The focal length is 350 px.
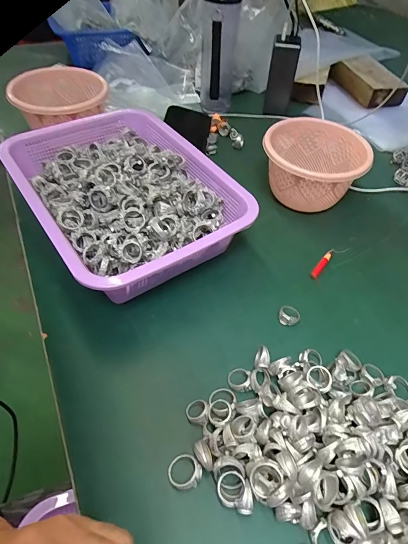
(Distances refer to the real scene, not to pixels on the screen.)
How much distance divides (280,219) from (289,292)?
0.142 meters

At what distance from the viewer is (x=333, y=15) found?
122.8cm

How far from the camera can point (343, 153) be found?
536mm

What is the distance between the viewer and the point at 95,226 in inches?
16.00

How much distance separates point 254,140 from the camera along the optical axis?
67.2cm

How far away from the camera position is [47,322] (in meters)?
0.389

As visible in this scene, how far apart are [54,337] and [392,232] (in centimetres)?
48.3

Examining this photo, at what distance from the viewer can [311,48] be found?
0.692 meters

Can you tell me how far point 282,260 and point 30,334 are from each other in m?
0.982

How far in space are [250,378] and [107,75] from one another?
703 mm

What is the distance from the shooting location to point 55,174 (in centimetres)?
45.6

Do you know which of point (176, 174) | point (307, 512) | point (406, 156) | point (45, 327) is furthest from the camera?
point (406, 156)

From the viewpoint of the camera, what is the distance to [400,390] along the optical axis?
0.344 m

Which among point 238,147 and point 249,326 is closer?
point 249,326

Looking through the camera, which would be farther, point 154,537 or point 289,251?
point 289,251

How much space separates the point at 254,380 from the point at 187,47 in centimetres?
69.9

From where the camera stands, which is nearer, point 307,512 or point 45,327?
point 307,512

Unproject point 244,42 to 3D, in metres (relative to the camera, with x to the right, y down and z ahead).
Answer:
(0.078, -0.443, 0.678)

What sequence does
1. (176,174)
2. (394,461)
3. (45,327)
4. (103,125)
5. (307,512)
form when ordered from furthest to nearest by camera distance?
(103,125) > (176,174) > (45,327) > (394,461) > (307,512)

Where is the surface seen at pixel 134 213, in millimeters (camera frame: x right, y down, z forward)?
(-79, -66, 399)

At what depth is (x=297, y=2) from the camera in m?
0.590

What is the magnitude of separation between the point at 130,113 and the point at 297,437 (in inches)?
19.23

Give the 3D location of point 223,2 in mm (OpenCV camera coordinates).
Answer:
(34, -464, 607)
